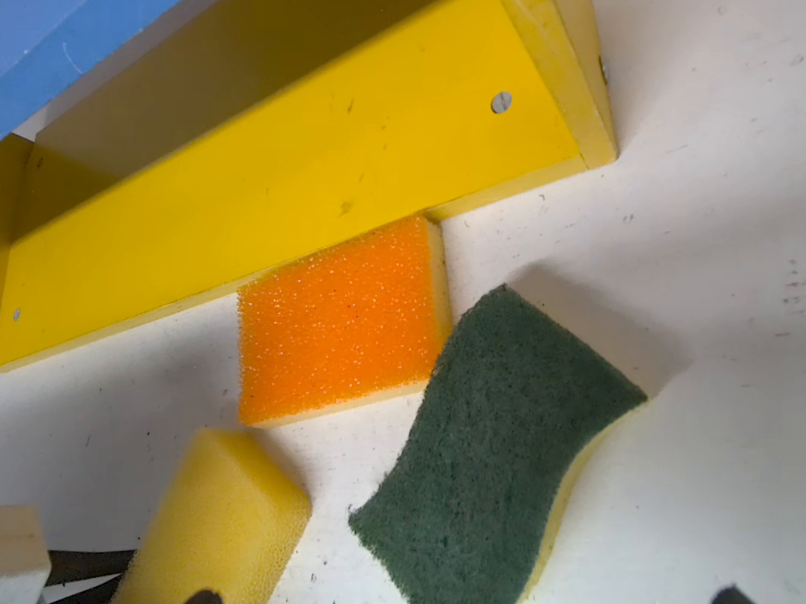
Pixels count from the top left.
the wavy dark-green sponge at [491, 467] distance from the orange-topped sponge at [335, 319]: 10.1cm.
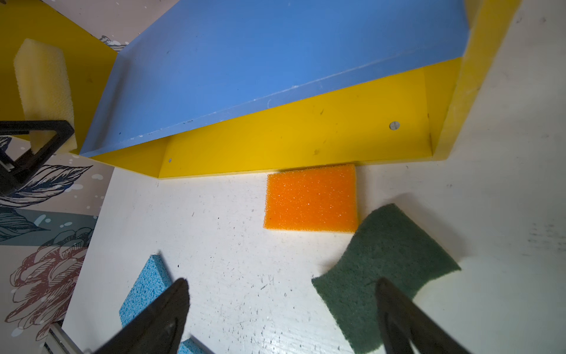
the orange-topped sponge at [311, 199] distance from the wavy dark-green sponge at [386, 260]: 9.2cm.
